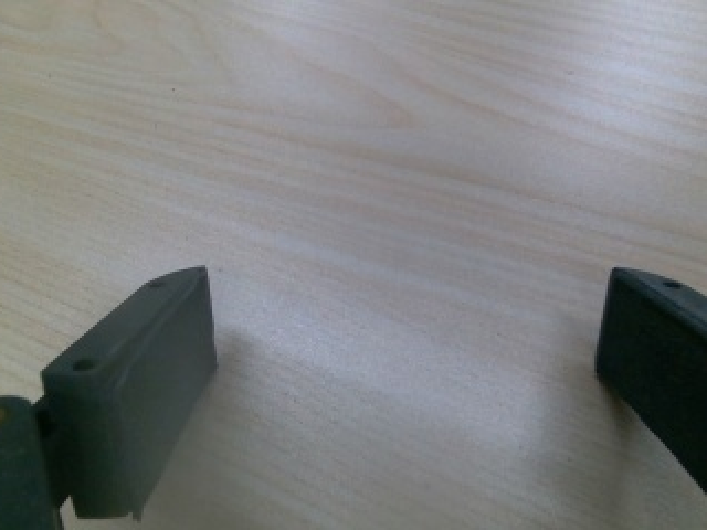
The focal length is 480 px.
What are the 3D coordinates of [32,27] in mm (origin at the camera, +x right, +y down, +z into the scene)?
(-105, -78, 158)

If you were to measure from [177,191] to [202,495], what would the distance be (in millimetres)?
74

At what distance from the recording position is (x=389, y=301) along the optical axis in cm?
11.0

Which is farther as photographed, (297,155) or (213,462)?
(297,155)

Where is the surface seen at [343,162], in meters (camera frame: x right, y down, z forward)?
(-0.003, -0.028, 0.129)

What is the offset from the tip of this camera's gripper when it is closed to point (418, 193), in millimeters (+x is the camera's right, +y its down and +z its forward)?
(6, -27, 11)

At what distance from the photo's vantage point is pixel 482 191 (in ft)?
0.405

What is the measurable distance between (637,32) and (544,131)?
0.186 feet

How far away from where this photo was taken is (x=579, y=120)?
0.441 feet

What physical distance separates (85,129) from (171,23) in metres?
0.049

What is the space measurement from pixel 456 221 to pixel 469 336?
0.030m

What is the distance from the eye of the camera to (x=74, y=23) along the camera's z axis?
159mm

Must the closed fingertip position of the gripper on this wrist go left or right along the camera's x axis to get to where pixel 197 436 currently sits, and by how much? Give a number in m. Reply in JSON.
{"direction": "left", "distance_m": 0.042}

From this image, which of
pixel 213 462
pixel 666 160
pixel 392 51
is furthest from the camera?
pixel 392 51

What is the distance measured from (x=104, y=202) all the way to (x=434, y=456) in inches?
3.98

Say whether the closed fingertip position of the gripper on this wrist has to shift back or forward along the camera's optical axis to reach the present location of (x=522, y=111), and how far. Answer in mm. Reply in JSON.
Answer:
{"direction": "forward", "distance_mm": 24}

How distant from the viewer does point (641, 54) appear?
5.77 inches

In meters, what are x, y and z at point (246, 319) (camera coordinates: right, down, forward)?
(-0.024, 0.012, 0.108)

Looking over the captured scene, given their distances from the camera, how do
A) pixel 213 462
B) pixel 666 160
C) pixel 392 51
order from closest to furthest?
1. pixel 213 462
2. pixel 666 160
3. pixel 392 51

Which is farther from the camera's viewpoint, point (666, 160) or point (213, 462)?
point (666, 160)

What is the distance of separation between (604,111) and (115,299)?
139mm

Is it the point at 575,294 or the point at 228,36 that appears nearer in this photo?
the point at 575,294

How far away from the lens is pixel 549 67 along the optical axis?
14.5 cm

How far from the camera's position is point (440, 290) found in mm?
110

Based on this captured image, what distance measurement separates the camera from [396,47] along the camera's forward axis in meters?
0.150

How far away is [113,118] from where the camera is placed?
0.454 feet

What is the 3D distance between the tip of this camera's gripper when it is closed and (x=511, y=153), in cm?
5.3
